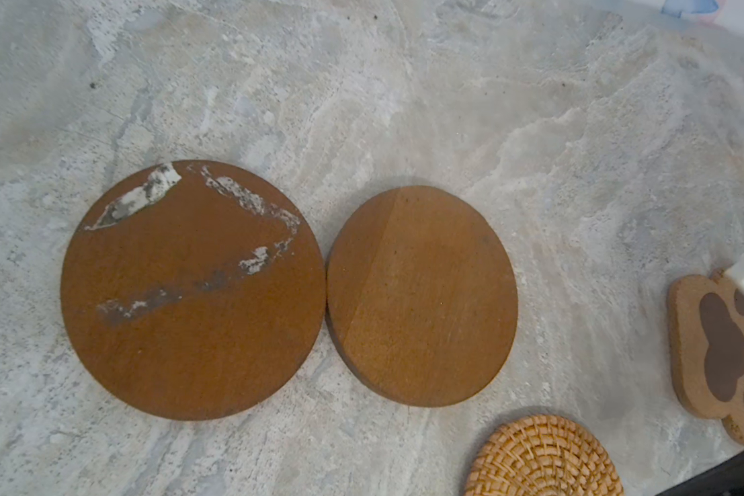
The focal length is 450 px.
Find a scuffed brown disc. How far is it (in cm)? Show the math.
Position in the image: (191, 284)
Edge pixels: (192, 160), (192, 419)
Size in the image = 419 - 160 = 259 px
True size ≈ 10.9 cm
Depth = focal length · true size / size in the image = 450 · 10.9 / 259 = 18.9 cm
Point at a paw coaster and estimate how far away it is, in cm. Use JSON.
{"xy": [738, 379], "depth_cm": 30.2}
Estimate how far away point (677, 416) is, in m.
0.287
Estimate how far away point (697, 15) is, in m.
0.403
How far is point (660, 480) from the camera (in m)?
0.274
